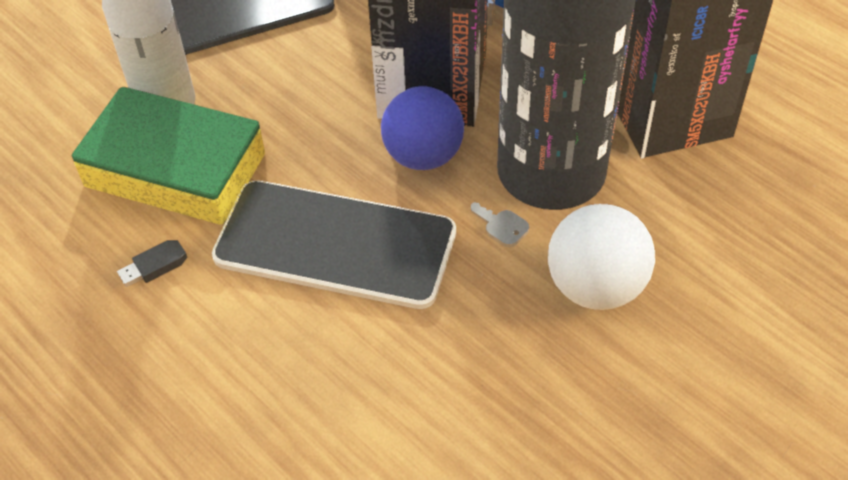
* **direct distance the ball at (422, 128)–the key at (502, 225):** 3.3 inches
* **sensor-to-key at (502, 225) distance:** 29.3 inches
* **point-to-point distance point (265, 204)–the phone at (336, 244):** 2.4 inches
